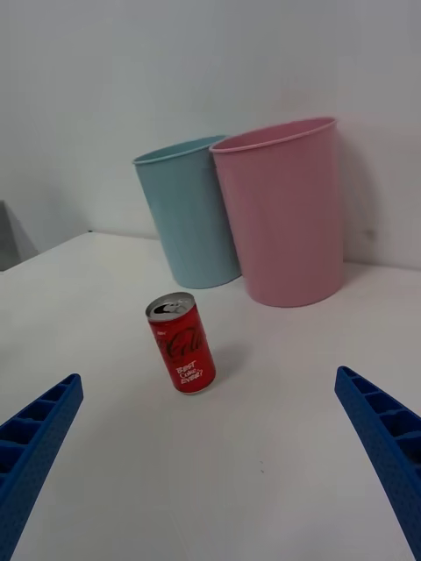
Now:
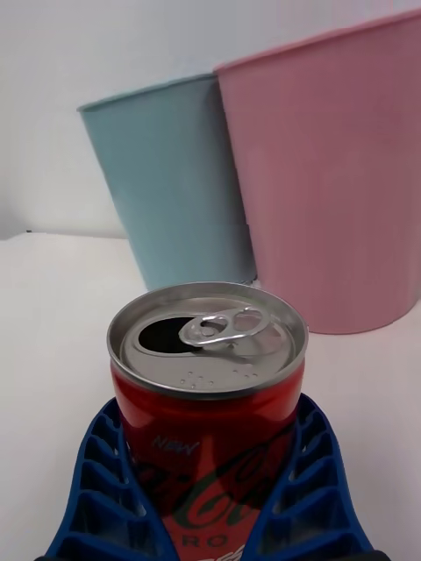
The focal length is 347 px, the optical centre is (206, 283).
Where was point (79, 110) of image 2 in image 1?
[133, 163]
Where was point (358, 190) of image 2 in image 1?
[285, 220]
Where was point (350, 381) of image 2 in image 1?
[280, 331]
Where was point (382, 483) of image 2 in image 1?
[275, 375]
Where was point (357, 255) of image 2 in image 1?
[290, 257]
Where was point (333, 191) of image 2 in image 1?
[272, 220]
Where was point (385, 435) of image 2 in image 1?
[286, 356]
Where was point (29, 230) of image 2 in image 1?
[90, 231]
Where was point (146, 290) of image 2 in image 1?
[172, 276]
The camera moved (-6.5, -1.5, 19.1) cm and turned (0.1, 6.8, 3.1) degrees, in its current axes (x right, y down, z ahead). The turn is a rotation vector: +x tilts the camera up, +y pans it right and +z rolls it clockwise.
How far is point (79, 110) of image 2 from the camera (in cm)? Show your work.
Same point in image 1: (133, 163)
Lens distortion: small
Without the rotation = (133, 163) rotated by (-0.1, -6.8, -3.1) degrees = (82, 165)
Disparity in y = 165 - 110 = 55 px
Pixels from centre = 165 - 283 = -118 px
Depth = (focal length * move down - pixels from centre * move ahead) / disparity = (347 * (-1.5) - (-118) * 19.1) / 55 = (-520.5 - (-2253.8)) / 55 = 1733.3 / 55 = 31.5 cm
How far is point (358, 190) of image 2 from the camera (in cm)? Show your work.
Same point in image 1: (285, 220)
Lens distortion: small
Without the rotation = (285, 220) rotated by (-0.1, -6.8, -3.1) degrees = (239, 219)
Disparity in x = 239 - 358 = -119 px
Pixels from centre = 239 - 206 = 33 px
Depth = (focal length * move right - pixels from centre * move ahead) / disparity = (347 * (-6.5) - 33 * 19.1) / (-119) = (-2255.5 - 630.3) / (-119) = -2885.8 / (-119) = 24.3 cm
